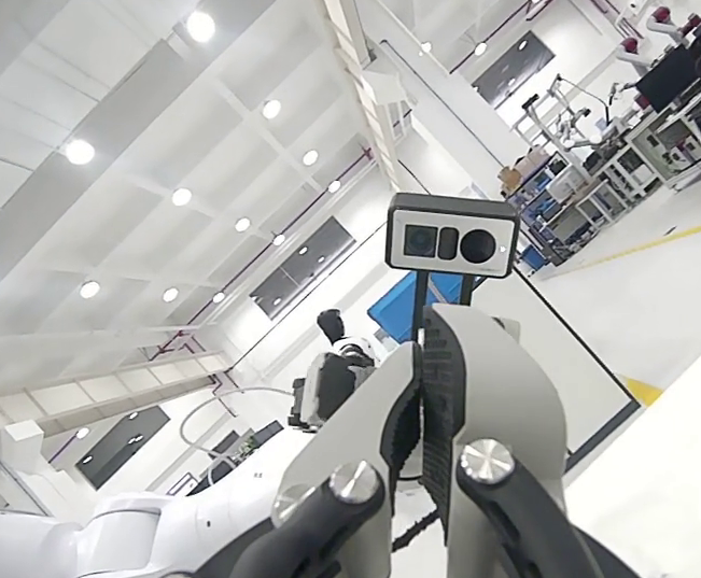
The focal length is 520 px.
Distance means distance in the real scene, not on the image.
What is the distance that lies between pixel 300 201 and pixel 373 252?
1.177 m

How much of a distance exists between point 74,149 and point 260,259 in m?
2.946

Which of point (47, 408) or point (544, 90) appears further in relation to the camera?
point (544, 90)

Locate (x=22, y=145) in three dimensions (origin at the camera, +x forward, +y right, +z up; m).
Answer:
(3.538, -2.141, 0.944)

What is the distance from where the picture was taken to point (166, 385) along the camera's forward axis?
20.916 ft

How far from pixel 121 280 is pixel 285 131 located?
236.7 cm

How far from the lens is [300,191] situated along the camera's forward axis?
22.023 feet

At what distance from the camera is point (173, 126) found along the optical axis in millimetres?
4581

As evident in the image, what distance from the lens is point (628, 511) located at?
393mm

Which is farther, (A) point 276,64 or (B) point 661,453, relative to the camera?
(A) point 276,64

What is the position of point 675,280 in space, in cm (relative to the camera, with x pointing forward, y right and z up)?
(314.7, 209.9, 7.3)

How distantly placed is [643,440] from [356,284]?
578.0 centimetres

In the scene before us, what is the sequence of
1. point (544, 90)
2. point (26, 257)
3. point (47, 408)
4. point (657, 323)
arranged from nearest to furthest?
point (657, 323) → point (26, 257) → point (47, 408) → point (544, 90)

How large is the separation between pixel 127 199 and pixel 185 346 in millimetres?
2507

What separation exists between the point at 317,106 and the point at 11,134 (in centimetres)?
321.0

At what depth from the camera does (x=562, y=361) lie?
213.1 centimetres

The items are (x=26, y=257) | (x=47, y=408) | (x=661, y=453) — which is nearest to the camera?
(x=661, y=453)

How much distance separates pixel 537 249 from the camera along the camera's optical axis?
6333mm

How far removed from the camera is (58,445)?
596.2cm

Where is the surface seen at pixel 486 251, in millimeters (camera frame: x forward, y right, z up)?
(262, 71, 20)

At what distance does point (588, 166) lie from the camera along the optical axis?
234.99 inches

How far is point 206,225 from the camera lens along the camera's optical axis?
5.985m

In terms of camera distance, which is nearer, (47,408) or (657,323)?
(657,323)
